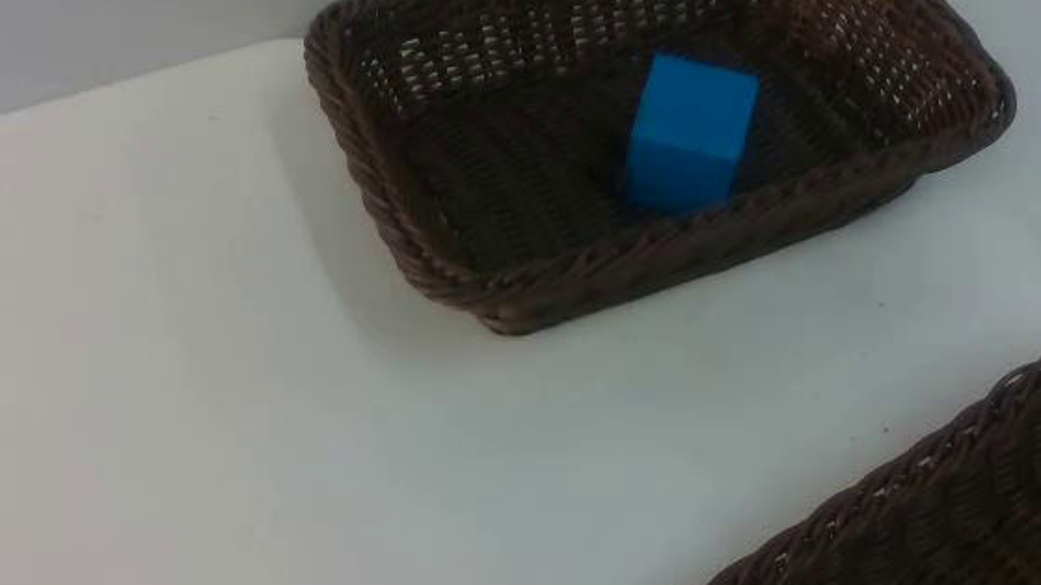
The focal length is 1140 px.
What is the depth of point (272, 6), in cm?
60.5
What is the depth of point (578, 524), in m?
0.475
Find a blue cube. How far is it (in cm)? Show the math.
Location: (697, 105)
Edges: (634, 125), (742, 151)
Apparent size = sqrt((742 - 634)**2 + (151 - 125)**2) = 111 px
Real size ~ 4.9 cm
Distance from the camera = focal length * real size / apparent size = 1140 * 4.9 / 111 = 50.3 cm
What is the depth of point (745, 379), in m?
0.517
